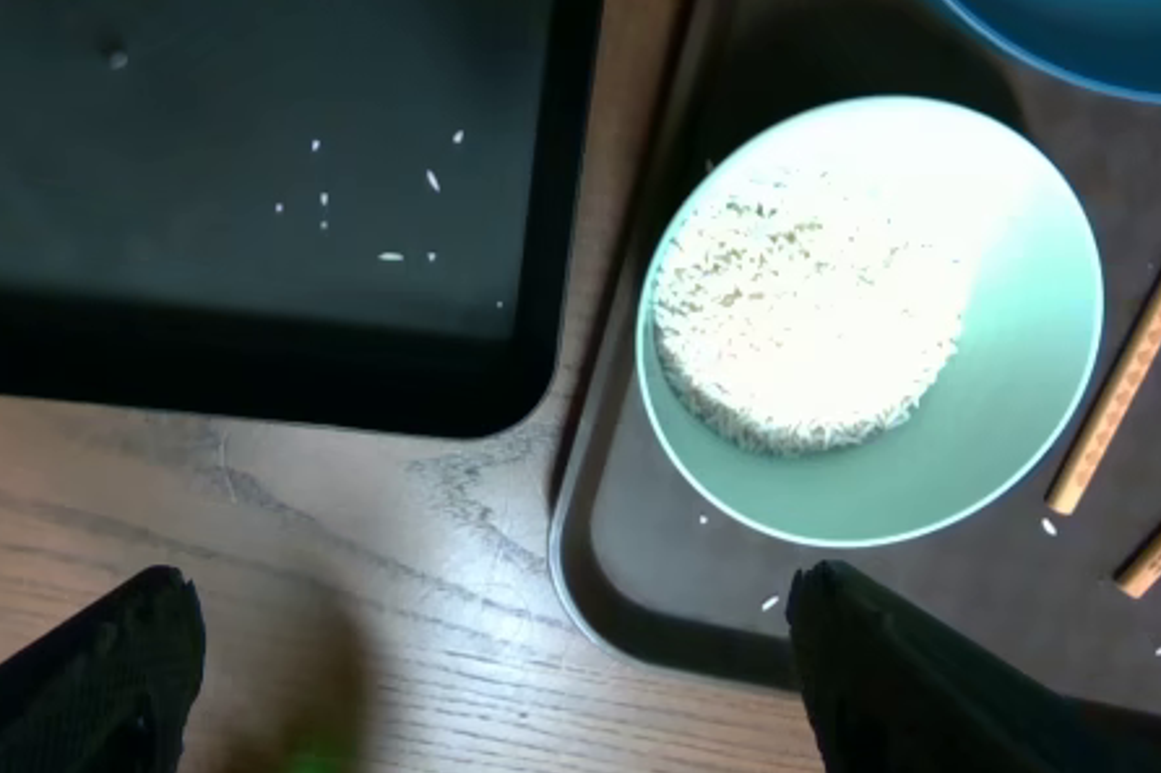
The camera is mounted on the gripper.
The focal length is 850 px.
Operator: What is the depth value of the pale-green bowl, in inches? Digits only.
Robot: 9.7
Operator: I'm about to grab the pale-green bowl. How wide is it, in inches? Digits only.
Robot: 4.7
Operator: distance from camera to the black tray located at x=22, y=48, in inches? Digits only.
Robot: 9.5
